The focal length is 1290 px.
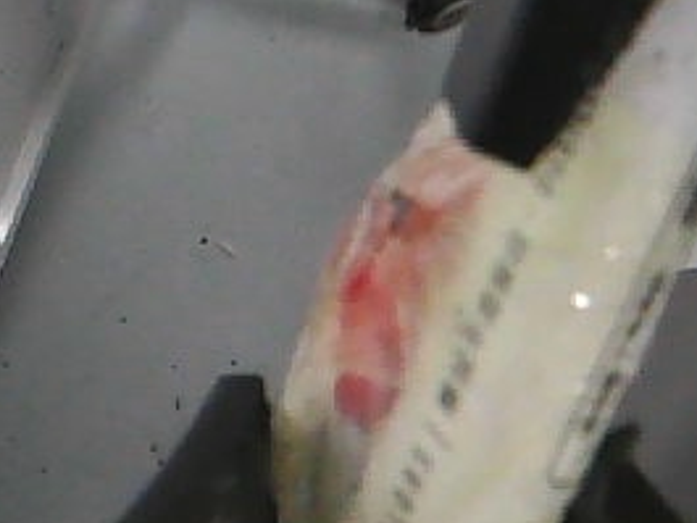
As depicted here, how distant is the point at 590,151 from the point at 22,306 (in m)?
1.13

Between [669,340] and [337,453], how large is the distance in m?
0.64

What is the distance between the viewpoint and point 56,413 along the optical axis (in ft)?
3.77

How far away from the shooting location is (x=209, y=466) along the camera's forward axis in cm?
9.7

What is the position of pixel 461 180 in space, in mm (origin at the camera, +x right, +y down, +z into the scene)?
(8, -6, 90)

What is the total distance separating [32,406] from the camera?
3.772 ft

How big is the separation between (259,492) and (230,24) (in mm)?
1194

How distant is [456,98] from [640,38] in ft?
0.04

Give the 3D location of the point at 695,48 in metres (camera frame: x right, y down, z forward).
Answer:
(0.022, -0.013, 0.081)

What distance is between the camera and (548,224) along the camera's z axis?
0.282 ft

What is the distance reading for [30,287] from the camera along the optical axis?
117.8 cm

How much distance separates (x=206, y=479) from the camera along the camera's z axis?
9.5cm

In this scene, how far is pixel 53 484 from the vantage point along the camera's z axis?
3.719 ft

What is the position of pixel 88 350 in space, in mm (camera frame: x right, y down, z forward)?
(-228, 76, 1167)

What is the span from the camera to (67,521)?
44.33 inches

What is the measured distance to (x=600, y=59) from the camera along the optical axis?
7.5 cm
